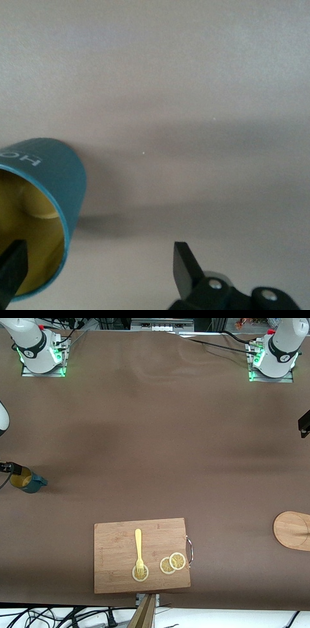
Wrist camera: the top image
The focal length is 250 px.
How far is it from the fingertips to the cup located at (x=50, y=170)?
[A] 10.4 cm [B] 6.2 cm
B
